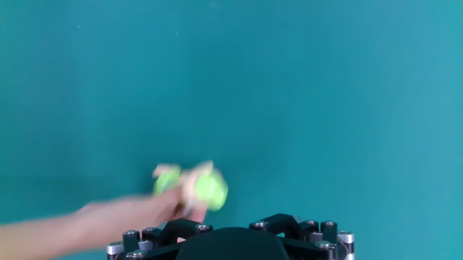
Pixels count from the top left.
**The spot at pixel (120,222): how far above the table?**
It's 9.1 centimeters up.

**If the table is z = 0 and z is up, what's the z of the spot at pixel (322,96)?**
Its height is 0.0 centimeters.

